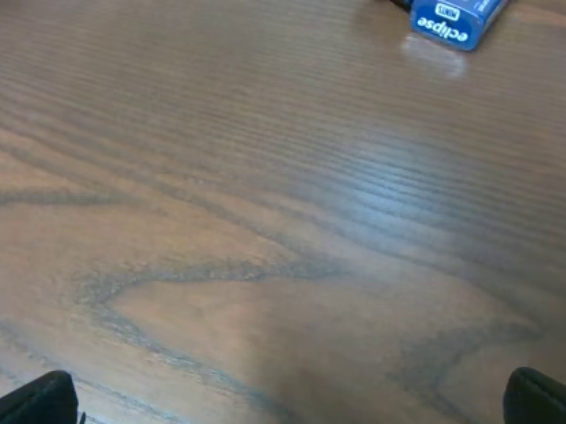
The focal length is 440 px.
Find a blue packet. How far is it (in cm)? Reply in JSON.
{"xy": [452, 21], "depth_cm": 23.3}
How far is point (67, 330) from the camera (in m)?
0.185
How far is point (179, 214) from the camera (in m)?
0.207
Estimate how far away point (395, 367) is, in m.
0.173
